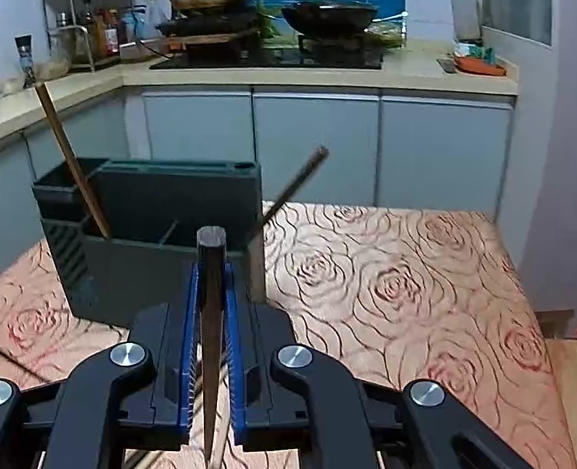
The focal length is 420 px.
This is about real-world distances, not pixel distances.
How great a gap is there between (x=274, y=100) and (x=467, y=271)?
0.824 m

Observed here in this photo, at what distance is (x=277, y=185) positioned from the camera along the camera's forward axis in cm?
129.1

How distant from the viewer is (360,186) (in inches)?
48.37

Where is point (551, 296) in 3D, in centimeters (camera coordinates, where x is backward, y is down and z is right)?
(-95.8, 18.7, 70.2)

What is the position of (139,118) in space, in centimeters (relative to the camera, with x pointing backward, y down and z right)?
(-127.4, -37.1, -47.8)

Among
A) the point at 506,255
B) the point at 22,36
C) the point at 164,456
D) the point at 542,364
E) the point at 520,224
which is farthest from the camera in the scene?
the point at 22,36

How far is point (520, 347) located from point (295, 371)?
39.9cm

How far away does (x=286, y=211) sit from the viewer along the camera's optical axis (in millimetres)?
634

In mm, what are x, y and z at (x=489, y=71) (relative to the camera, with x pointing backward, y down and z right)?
(-1038, -424, 585)

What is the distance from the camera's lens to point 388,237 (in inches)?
22.40

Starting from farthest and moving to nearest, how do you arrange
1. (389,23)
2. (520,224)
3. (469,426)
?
1. (389,23)
2. (520,224)
3. (469,426)

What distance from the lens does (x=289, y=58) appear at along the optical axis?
49.27 inches

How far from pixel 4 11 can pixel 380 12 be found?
1380 millimetres

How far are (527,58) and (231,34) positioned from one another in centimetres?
88.2

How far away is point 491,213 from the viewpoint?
1177 mm

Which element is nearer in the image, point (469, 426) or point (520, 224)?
point (469, 426)

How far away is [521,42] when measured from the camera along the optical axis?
91.3cm

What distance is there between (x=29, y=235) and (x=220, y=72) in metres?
0.698

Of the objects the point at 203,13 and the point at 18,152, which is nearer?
the point at 18,152

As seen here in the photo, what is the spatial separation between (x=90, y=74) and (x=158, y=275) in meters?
1.193

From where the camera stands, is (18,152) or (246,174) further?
(18,152)

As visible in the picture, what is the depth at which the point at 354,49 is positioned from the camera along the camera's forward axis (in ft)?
4.341

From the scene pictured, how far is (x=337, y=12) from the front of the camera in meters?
1.131
